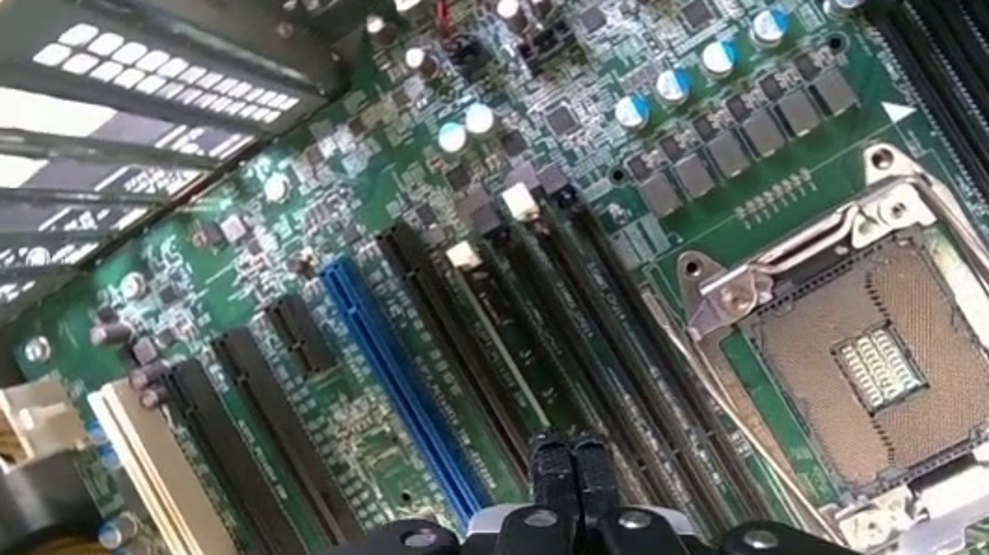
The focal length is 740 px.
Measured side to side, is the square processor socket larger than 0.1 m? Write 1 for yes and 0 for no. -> 0
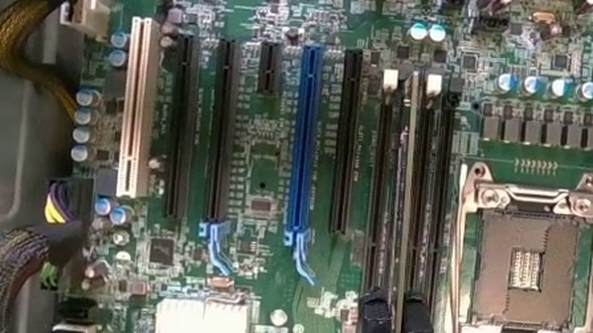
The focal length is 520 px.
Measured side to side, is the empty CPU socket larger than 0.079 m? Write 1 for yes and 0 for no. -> 0
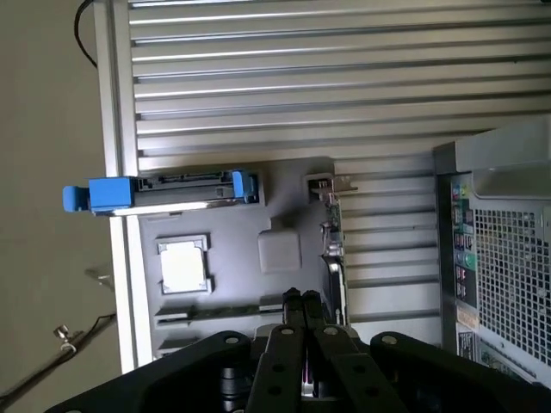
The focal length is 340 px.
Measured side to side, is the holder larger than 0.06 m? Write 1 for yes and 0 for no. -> 0
